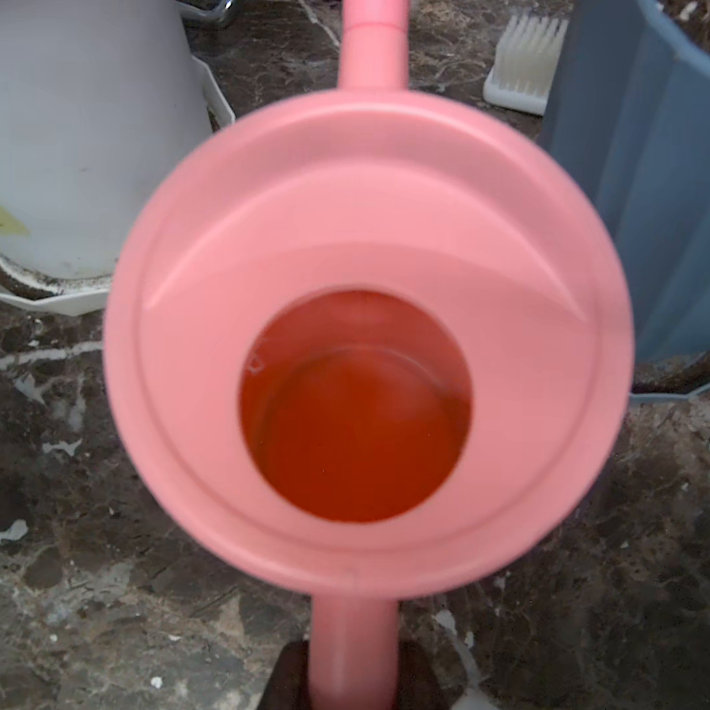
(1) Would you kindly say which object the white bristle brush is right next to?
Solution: It is right next to the blue-grey pot on the right.
(2) What is the forward (approach-axis) distance from the jaw tips to the white bristle brush at pixel (525, 59)?
Solution: approx. 233mm
(3) How far is the white bristle brush at pixel (525, 59) displaced vertically from the end effector's aim, in the end effector frame?
Solution: up by 137mm
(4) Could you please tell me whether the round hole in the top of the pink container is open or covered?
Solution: The round hole is open, so you can see down inside.
(5) Exercise: find the lateral displacement from the fingertips to the white bristle brush at pixel (525, 59).
Solution: right by 95mm
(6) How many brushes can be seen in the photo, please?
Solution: There is one brush in view.
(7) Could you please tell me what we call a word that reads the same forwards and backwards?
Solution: Such a word is called a palindrome.
